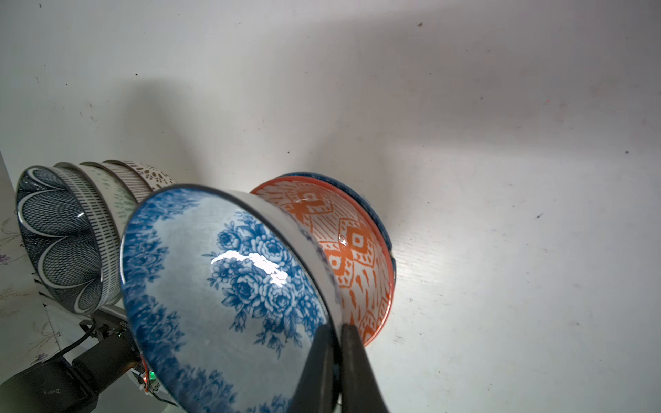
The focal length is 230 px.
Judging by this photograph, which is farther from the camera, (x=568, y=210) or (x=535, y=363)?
(x=535, y=363)

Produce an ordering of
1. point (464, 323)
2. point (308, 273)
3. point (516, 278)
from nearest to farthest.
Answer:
point (308, 273), point (516, 278), point (464, 323)

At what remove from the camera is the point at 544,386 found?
0.184m

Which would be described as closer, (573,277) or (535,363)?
(573,277)

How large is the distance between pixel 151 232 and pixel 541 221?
0.233m

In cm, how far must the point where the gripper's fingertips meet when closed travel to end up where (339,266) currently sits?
3.0

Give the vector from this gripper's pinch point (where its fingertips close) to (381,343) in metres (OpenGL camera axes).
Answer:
(0.048, -0.076, -0.133)

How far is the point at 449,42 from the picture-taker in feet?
0.488

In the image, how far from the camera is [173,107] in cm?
23.9

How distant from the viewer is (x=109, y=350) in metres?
0.365

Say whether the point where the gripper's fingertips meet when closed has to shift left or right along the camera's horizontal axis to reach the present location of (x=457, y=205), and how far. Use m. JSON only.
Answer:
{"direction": "right", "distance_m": 0.093}

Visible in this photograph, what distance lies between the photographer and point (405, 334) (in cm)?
21.6

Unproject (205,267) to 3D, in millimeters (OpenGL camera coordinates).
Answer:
(-74, -34, -136)

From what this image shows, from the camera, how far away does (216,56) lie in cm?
20.8

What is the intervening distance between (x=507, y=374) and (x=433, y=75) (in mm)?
230

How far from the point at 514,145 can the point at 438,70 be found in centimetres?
6.8

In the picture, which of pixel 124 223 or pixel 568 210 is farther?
pixel 124 223

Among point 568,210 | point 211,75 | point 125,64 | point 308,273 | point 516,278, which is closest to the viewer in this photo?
point 308,273

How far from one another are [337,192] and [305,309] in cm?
6.5

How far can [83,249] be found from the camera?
0.719ft

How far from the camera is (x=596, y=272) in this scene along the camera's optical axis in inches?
6.02

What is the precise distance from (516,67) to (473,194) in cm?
7.6

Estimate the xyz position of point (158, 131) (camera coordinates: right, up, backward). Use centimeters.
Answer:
(-19.2, 7.6, -25.5)

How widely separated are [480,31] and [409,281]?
17.3 centimetres

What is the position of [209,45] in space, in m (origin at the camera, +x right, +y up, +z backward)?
(-0.109, 0.133, -0.207)

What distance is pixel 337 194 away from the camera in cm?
12.9

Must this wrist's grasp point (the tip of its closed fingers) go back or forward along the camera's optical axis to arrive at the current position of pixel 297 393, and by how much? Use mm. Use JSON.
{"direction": "back", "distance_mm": 32}
